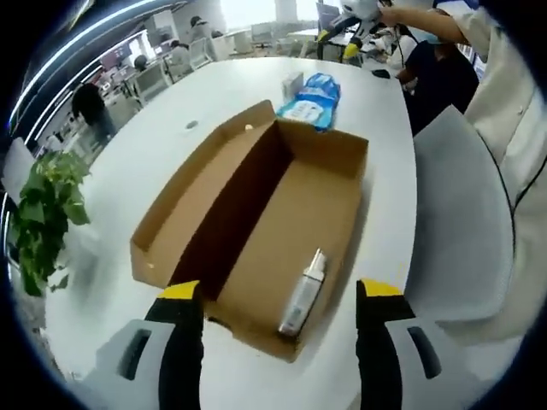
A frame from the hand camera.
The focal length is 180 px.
What's the camera depth reading for the small carton located at x=292, y=84?
=> 42.4 centimetres
how far past the slim tube located at x=303, y=295 is the blue wipes pack located at x=312, y=98, depth-wise
=> 20.5 centimetres
Estimate depth: the white table located at x=154, y=145.
=> 43.7 centimetres
If I'm looking through this camera, how far away is the spot at x=403, y=262?
=> 22.3 centimetres
Determine the distance from the small carton located at x=292, y=84 to the spot at x=186, y=328.
=> 53.9 centimetres
Can you estimate how far the open cardboard shoe box located at x=282, y=222 is from the spot at x=391, y=248?
=> 18.0 centimetres
depth of the open cardboard shoe box located at x=282, y=222
=> 27.6 centimetres
Which has the larger distance to the camera, the spot at x=347, y=293 or the spot at x=186, y=328?
=> The spot at x=347, y=293
